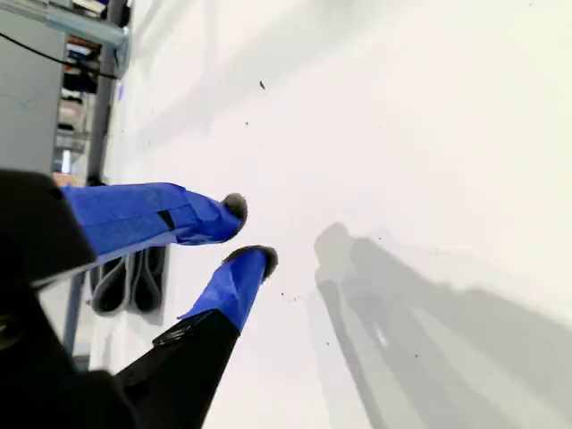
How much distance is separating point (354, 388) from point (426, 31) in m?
0.12

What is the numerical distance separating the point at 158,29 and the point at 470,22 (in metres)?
0.43

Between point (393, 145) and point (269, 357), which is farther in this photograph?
point (269, 357)

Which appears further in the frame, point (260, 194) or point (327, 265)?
point (260, 194)

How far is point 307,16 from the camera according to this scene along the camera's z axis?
18.2cm

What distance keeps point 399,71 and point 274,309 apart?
109mm

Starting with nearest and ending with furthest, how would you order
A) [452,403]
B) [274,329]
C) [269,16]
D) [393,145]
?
[452,403], [393,145], [274,329], [269,16]

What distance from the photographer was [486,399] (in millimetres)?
95

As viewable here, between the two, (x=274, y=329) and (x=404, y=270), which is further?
(x=274, y=329)

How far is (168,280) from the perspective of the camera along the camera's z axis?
0.31 meters

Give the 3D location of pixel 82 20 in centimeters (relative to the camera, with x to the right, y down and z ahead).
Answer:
(-32.6, -30.6, 63.9)

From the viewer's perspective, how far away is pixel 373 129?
13.9 cm

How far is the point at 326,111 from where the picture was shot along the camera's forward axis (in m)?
0.16

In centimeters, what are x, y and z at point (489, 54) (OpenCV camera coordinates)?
(5.3, -4.2, 10.7)

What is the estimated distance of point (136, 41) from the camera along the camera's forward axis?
0.58m

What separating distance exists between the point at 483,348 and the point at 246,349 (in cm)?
12.4

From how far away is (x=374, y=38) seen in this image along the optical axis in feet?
0.47

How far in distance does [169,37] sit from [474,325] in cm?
40.3

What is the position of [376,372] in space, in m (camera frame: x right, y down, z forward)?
(0.027, 0.049, 0.124)

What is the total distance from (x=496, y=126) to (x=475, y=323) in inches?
1.95

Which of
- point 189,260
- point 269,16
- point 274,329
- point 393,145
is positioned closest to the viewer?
point 393,145

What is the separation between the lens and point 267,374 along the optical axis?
17.7cm

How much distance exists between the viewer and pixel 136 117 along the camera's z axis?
0.52 m
